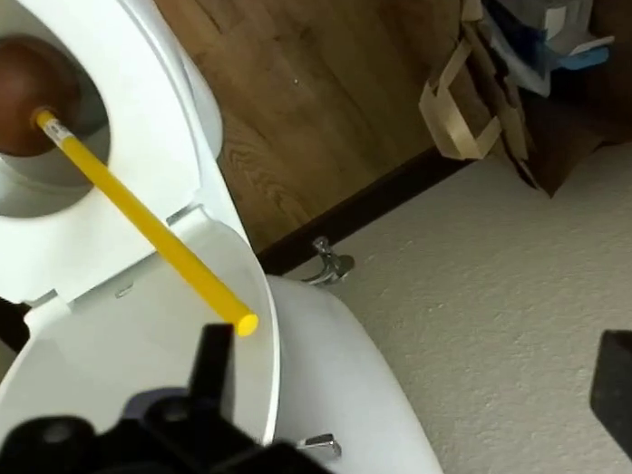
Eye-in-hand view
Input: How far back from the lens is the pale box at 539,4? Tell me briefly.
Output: I'd estimate 84.0 centimetres.
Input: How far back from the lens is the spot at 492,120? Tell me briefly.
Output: I'd estimate 74.7 centimetres.
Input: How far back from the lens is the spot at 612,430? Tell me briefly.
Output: I'd estimate 15.2 centimetres.
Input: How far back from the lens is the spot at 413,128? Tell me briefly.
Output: I'd estimate 112.2 centimetres.
